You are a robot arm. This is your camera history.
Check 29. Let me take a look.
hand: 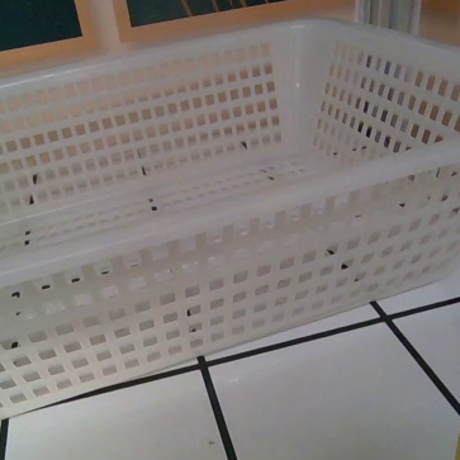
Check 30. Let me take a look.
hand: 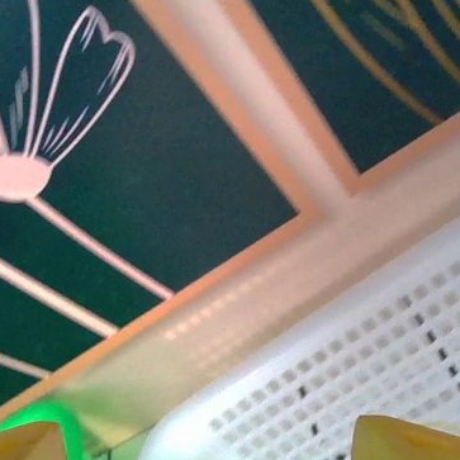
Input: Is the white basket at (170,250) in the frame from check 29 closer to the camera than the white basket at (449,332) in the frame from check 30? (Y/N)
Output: Y
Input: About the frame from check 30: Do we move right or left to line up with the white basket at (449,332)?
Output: right
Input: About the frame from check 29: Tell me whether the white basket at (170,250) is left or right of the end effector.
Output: left
